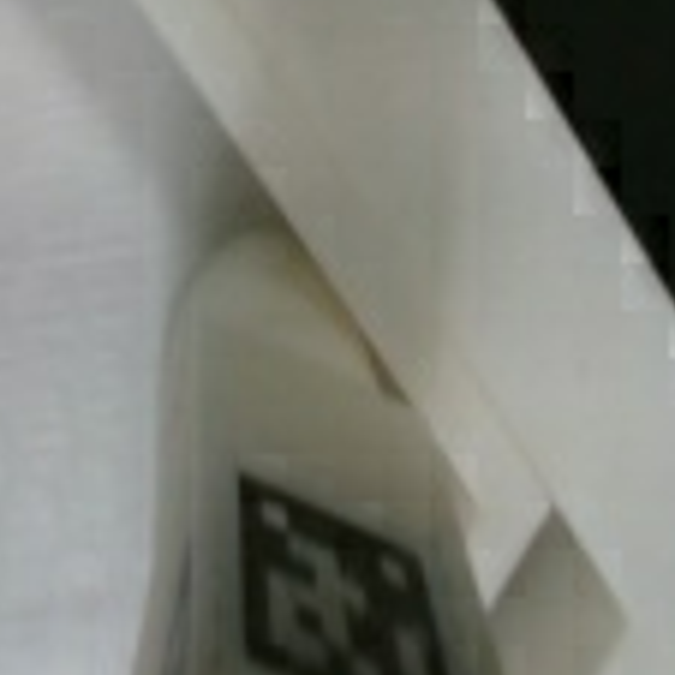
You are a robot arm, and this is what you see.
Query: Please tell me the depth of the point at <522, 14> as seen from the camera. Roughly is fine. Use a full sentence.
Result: The estimated depth of the point at <522, 14> from the camera is 14 centimeters.
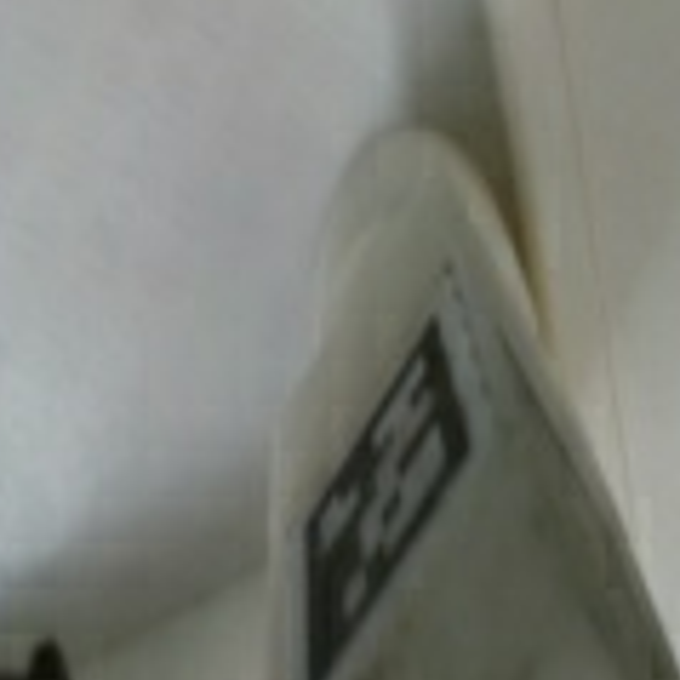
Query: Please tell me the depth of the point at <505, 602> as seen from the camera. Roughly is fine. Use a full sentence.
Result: The estimated depth of the point at <505, 602> from the camera is 7 centimeters.
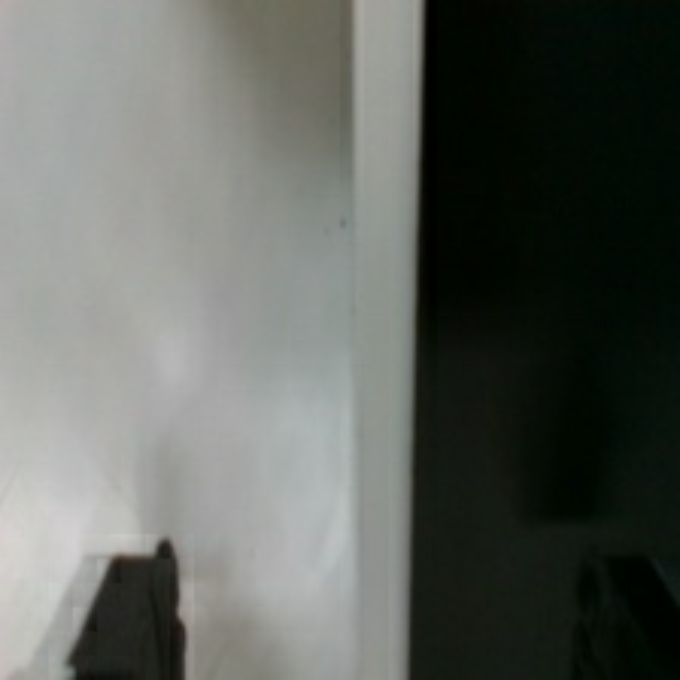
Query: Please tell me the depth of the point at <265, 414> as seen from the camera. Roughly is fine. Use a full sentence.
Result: The estimated depth of the point at <265, 414> from the camera is 9 centimeters.
